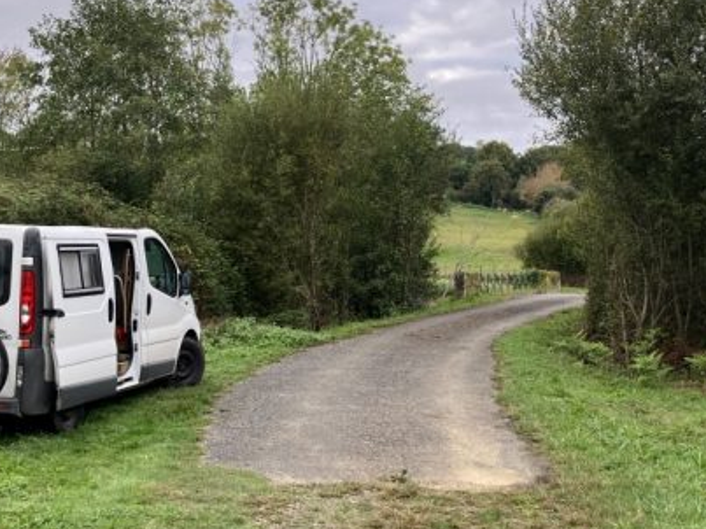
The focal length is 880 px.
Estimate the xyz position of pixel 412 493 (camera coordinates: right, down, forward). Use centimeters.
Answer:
(44, 170, 656)

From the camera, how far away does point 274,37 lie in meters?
26.9

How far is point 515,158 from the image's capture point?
74773 millimetres

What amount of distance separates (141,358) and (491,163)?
2603 inches

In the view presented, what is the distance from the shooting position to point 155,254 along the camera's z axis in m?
10.1

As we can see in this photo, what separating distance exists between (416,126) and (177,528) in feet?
73.4

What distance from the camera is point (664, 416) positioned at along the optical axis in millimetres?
9871

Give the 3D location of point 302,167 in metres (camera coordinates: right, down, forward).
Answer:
(-1.24, -2.36, 21.33)

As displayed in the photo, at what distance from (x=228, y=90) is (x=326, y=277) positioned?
11.1 meters

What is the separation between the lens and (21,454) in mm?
7143

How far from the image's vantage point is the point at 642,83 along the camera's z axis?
13266 millimetres

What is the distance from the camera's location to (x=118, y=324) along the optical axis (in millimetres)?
8984

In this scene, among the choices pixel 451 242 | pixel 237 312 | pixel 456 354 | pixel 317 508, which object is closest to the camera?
pixel 317 508

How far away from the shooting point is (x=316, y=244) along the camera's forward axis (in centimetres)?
2223

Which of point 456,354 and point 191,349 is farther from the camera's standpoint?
point 456,354

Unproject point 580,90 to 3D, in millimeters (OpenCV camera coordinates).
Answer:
(3555, -2727, 13865)

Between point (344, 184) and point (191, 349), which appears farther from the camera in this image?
point (344, 184)

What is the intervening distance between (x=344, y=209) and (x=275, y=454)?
1590 centimetres

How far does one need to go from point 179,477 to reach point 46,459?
3.93 feet

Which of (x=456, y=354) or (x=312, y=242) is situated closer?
(x=456, y=354)

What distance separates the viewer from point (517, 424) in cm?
931

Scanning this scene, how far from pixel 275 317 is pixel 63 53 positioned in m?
13.3

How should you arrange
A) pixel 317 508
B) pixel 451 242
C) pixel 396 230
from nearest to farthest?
pixel 317 508 → pixel 396 230 → pixel 451 242
